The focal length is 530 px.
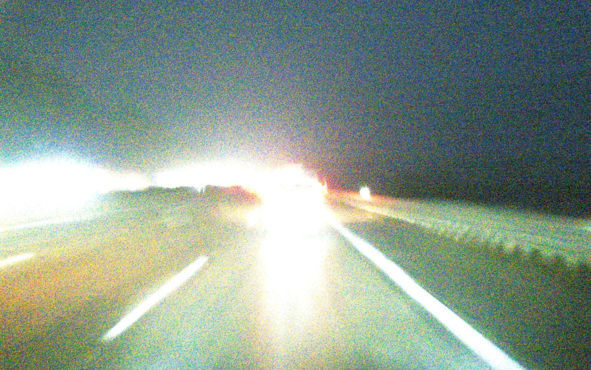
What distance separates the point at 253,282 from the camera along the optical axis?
8734 mm

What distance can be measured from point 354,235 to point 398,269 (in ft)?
24.3

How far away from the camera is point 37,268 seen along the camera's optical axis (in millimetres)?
10070

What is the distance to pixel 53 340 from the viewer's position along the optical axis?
547 cm

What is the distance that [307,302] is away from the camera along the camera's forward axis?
24.0 feet

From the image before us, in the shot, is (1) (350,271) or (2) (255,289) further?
(1) (350,271)

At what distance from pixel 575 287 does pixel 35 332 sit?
26.9 feet

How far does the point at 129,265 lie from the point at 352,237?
28.0 feet

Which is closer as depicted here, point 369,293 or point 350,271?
point 369,293

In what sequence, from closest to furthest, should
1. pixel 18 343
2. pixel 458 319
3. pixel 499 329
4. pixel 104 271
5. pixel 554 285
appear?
pixel 18 343 → pixel 499 329 → pixel 458 319 → pixel 554 285 → pixel 104 271

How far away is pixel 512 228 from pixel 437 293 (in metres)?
6.05

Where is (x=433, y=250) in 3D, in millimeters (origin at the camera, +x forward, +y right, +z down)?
(13937, 3616, 1615)

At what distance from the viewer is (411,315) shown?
6616 millimetres

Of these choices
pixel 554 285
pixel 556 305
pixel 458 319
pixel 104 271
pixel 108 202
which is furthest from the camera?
pixel 108 202

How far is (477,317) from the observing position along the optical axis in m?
6.33

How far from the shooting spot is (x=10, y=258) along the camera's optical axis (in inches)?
443

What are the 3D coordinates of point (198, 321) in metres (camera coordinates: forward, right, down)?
(6.17, -1.12, 1.50)

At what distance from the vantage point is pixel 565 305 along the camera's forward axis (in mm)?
7460

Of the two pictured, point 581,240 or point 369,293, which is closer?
point 369,293

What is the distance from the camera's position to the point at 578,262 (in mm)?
10988

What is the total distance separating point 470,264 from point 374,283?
11.5 feet

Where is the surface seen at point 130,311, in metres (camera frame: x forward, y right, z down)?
(6.53, -2.01, 1.46)

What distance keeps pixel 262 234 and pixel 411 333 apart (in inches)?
388
